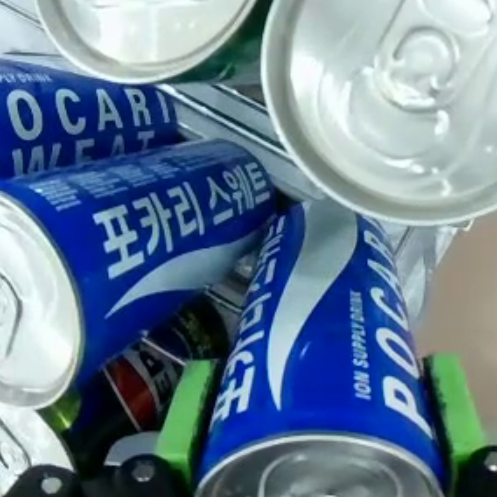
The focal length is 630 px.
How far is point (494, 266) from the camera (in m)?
0.24
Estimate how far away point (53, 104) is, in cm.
16.5
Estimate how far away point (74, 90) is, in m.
0.18
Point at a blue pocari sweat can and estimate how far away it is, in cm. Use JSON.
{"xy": [319, 475], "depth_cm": 10.5}
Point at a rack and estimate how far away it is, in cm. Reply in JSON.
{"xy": [210, 109], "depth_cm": 25.0}
